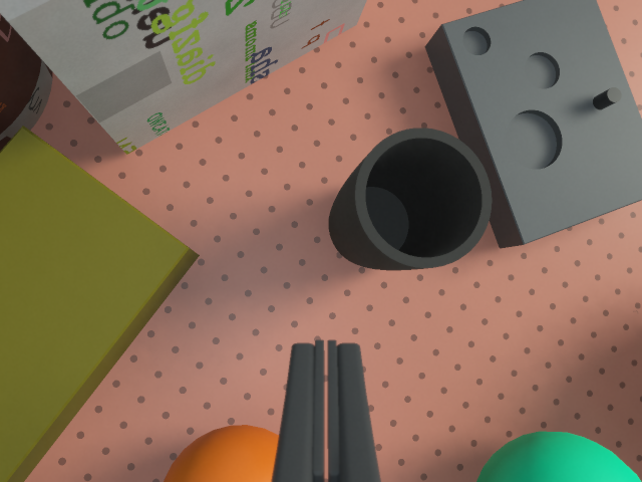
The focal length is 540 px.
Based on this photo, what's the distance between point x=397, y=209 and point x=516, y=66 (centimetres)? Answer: 8
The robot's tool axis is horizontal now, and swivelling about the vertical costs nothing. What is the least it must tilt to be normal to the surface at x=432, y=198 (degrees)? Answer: 2
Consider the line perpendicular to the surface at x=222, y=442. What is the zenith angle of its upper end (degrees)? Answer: 70
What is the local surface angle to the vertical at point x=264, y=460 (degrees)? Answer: 37
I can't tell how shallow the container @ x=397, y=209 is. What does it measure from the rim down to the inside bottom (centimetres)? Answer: 7
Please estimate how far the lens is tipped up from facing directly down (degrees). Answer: 9
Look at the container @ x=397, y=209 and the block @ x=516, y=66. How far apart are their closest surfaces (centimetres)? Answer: 3
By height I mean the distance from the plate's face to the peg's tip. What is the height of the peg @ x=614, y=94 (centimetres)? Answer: 1
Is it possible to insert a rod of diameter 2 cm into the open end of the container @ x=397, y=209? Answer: Yes.
